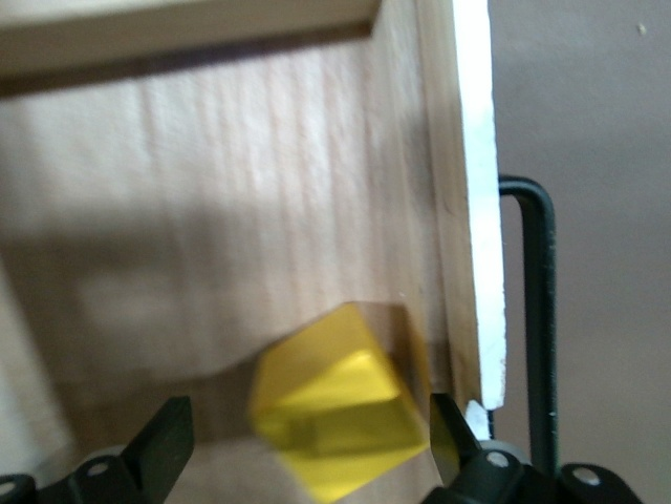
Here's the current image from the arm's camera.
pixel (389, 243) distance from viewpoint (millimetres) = 186
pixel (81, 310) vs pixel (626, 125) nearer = pixel (81, 310)
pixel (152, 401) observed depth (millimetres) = 197
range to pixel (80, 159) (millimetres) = 170
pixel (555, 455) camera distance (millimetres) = 179
